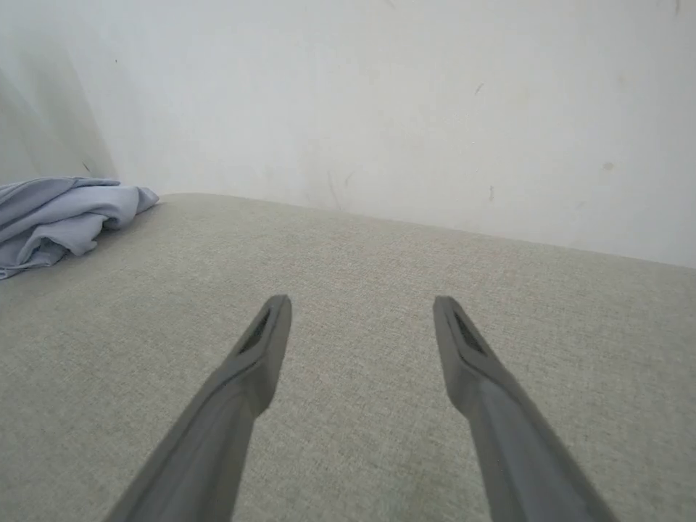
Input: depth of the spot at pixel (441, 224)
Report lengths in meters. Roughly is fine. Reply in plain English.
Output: The estimated depth of the spot at pixel (441, 224) from the camera is 0.53 meters.
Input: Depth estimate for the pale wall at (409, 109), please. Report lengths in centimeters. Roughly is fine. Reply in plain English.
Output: The camera is separated from the pale wall at (409, 109) by 47 centimeters.
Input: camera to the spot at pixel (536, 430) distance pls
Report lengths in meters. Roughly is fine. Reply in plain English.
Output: The spot at pixel (536, 430) sits 0.06 meters from the camera.
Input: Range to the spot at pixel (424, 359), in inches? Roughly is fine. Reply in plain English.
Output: Measured from the camera, the spot at pixel (424, 359) is 7 inches away.
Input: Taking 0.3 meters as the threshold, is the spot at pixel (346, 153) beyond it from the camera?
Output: Yes.
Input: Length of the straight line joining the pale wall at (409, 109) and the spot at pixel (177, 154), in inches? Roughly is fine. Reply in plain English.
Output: The pale wall at (409, 109) and the spot at pixel (177, 154) are 23 inches apart.
